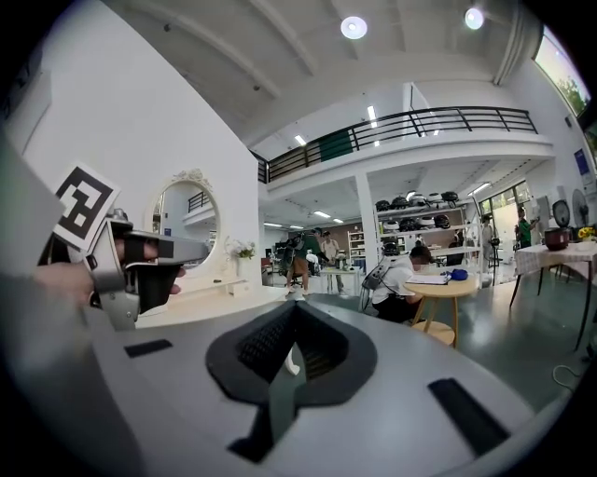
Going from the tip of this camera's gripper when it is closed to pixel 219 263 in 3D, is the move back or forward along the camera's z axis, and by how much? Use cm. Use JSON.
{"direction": "forward", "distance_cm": 82.5}

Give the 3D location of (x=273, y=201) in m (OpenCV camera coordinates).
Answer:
(-0.707, -0.882, 3.884)

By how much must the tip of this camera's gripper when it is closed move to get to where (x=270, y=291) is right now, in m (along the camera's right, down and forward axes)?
(-0.201, 0.371, 0.856)

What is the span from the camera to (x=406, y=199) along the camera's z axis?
2185 mm

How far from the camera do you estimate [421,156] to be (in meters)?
1.876

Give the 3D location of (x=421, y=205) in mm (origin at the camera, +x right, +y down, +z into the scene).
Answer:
(2167, -485, 2004)

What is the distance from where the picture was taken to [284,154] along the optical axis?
3734mm

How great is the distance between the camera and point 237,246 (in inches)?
43.50

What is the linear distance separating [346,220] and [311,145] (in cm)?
357.1

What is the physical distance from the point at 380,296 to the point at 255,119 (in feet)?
17.110

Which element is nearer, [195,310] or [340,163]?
[195,310]

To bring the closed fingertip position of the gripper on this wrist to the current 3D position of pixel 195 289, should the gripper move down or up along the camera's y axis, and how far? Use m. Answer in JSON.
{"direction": "down", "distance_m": 0.283}

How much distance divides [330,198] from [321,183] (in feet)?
4.464

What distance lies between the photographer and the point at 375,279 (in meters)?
1.474

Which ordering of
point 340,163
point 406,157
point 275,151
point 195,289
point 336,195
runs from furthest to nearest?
point 275,151 > point 336,195 > point 340,163 > point 406,157 > point 195,289

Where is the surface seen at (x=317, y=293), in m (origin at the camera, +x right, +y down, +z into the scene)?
(0.424, 1.380, 2.998)

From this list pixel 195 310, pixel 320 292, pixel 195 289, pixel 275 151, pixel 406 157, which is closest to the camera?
pixel 195 310

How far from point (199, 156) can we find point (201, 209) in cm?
39.8

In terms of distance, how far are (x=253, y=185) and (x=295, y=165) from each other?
103.92 inches

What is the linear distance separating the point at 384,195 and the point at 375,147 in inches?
76.83

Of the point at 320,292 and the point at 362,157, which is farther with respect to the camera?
the point at 320,292

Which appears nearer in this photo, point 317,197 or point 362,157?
point 362,157

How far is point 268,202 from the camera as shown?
3.993 m

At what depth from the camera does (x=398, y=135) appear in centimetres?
218.0

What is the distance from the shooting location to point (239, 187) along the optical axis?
1201mm

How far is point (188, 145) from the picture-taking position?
74.6 cm

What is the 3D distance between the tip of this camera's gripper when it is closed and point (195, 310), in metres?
0.767
